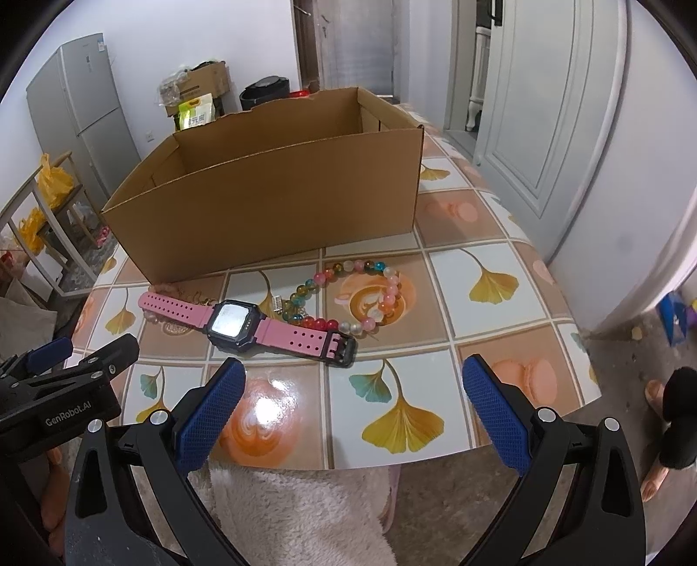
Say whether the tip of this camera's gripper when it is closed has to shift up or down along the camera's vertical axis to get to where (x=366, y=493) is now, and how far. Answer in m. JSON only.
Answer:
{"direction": "down", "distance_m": 0.088}

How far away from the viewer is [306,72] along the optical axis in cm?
214.5

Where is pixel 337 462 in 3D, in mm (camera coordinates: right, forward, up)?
(-11, 132, -104)

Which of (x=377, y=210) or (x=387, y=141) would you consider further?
(x=377, y=210)

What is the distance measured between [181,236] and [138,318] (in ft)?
0.354

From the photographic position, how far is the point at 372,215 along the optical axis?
20.7cm

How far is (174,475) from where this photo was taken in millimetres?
41

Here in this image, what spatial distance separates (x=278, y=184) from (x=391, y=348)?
0.457 feet

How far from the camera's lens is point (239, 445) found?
140 millimetres

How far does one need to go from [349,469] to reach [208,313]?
0.156 m

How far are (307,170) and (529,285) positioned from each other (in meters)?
0.208

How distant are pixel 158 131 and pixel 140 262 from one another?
2470 mm

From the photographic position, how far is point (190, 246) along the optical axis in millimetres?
205

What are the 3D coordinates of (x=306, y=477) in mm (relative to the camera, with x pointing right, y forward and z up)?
(-30, 131, -117)

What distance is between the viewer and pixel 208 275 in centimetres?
23.8

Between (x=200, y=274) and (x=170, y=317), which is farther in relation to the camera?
(x=200, y=274)

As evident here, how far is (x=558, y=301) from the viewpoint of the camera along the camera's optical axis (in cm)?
19.3

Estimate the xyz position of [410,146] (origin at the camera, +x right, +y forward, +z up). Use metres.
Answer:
(0.037, 0.160, 0.095)

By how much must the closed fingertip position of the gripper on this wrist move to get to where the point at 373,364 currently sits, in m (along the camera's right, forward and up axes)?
(0.010, 0.043, -0.016)

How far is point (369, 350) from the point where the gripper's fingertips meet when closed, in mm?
51

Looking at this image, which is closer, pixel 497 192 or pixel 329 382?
pixel 329 382

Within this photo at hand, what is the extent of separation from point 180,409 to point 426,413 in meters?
0.135

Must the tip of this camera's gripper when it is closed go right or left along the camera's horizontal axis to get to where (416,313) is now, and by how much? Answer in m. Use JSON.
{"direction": "right", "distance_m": 0.045}

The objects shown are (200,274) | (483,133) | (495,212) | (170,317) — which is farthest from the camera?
(483,133)

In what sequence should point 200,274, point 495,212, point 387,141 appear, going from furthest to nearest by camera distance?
point 495,212 → point 200,274 → point 387,141

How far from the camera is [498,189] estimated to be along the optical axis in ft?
3.375

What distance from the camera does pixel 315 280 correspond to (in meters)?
0.216
